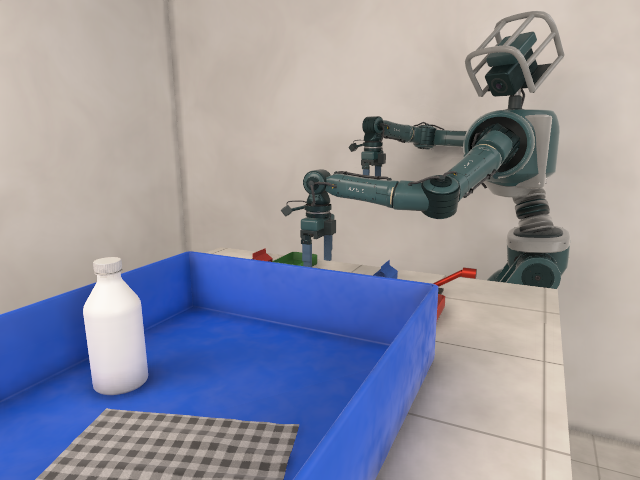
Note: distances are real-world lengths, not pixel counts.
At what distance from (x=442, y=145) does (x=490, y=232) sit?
411 mm

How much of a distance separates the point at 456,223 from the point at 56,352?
1.55 metres

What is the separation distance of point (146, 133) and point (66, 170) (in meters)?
0.47

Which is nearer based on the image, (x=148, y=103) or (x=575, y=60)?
(x=575, y=60)

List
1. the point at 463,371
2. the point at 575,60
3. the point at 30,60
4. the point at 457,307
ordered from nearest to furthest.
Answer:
the point at 463,371 < the point at 457,307 < the point at 575,60 < the point at 30,60

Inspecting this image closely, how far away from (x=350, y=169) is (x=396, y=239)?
374mm

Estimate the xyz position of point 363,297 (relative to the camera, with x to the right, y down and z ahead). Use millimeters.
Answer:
(80, 106, 841)

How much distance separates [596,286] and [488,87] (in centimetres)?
87.8

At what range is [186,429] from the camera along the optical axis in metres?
0.60

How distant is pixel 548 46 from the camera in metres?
1.64

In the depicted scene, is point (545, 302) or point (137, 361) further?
point (545, 302)

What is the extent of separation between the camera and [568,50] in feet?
5.29

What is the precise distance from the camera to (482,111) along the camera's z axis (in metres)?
1.77

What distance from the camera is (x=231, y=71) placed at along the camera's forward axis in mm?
2216

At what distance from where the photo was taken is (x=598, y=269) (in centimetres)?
171.5

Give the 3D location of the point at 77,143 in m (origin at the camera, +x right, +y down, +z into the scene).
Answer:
(-1.016, -0.404, 1.921)

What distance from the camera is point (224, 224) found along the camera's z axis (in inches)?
95.65

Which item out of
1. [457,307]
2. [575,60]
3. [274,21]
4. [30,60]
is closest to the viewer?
[457,307]

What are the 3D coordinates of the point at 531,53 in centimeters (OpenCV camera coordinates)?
(61.8, -54.5, 134.1)

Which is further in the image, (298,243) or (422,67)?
(298,243)

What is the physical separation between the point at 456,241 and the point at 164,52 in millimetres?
1696

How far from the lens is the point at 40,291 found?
1836 millimetres

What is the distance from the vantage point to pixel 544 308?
1.04 m
